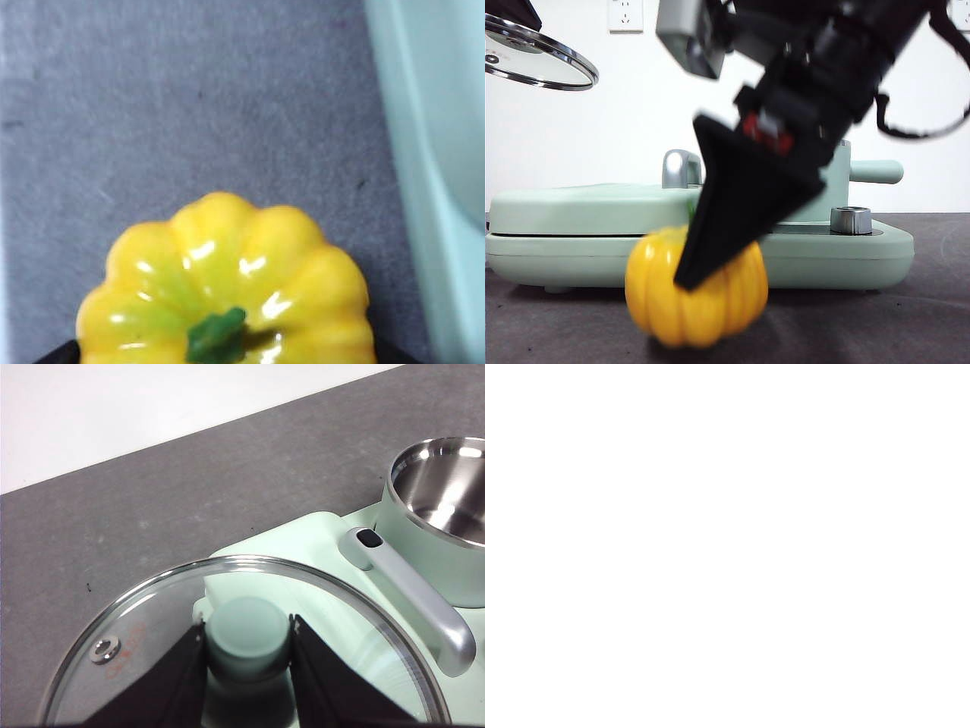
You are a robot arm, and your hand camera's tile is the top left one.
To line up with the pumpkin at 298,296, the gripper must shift right.
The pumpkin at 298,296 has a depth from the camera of 0.111 m.
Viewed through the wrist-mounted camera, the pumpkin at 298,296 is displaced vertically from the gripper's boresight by 0.020 m up.
